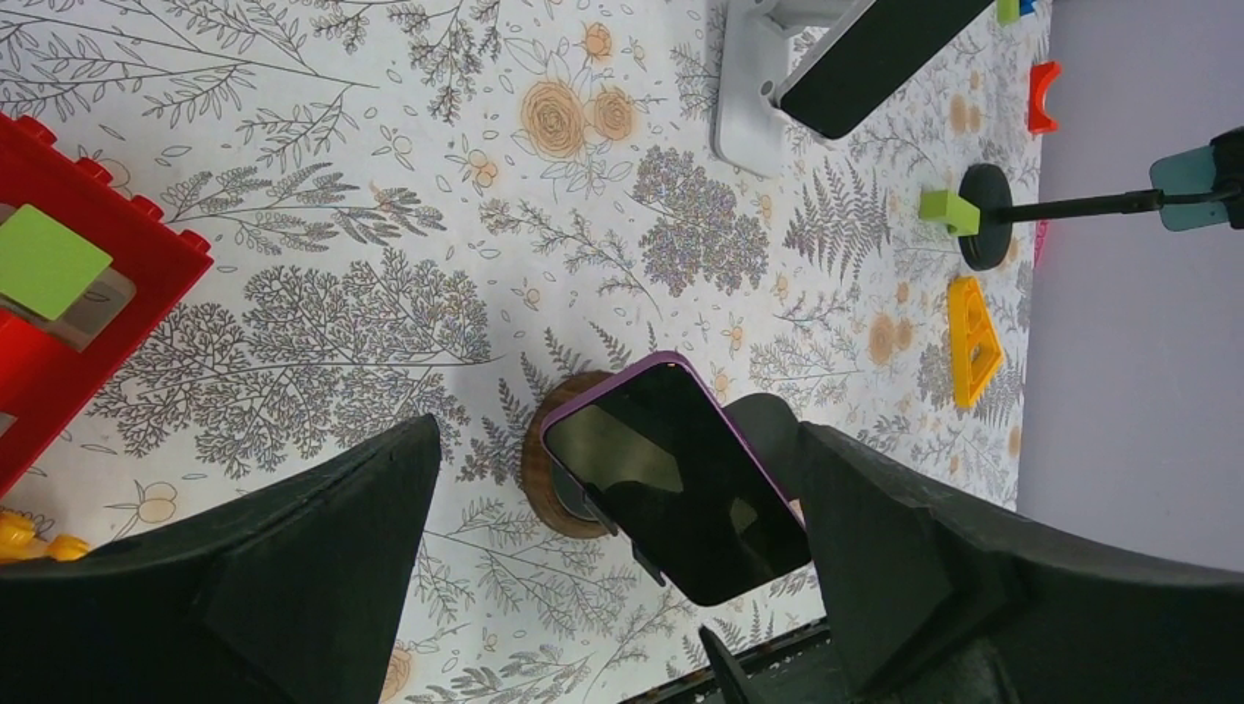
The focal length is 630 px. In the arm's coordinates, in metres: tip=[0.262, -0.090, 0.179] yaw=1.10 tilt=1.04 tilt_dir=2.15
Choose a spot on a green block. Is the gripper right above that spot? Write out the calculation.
Green block: pixel (53, 263)
Spot straight below the gripper: (374, 391)
Gap right in the picture ≈ -0.105 m
Gap up in the picture ≈ 0.045 m
Picture right, in the arm's axes = (cos(yaw), sin(yaw)) = (cos(1.10), sin(1.10)) = (0.454, 0.891)
Picture up, in the arm's axes = (-sin(yaw), cos(yaw)) = (-0.891, 0.454)
Move = gap right * picture right + gap up * picture up = -0.105 * (0.454, 0.891) + 0.045 * (-0.891, 0.454) = (-0.088, -0.073) m
Target = tip + move = (0.262, -0.090) + (-0.088, -0.073) = (0.174, -0.163) m
Length of the move = sqrt((-0.088)^2 + (-0.073)^2) = 0.114 m
Lined up (within 0.02 m)? 0.114 >= 0.02, so no
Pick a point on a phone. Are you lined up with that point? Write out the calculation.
Phone: pixel (646, 440)
Spot straight below the gripper: (374, 391)
Gap right in the picture ≈ 0.081 m
Gap up in the picture ≈ -0.018 m
Picture right, in the arm's axes = (cos(yaw), sin(yaw)) = (cos(1.10), sin(1.10)) = (0.454, 0.891)
Picture up, in the arm's axes = (-sin(yaw), cos(yaw)) = (-0.891, 0.454)
Move = gap right * picture right + gap up * picture up = 0.081 * (0.454, 0.891) + (-0.018) * (-0.891, 0.454) = (0.053, 0.064) m
Target = tip + move = (0.262, -0.090) + (0.053, 0.064) = (0.315, -0.026) m
Length of the move = sqrt(0.053^2 + 0.064^2) = 0.083 m
Lined up (within 0.02 m)? 0.083 >= 0.02, so no
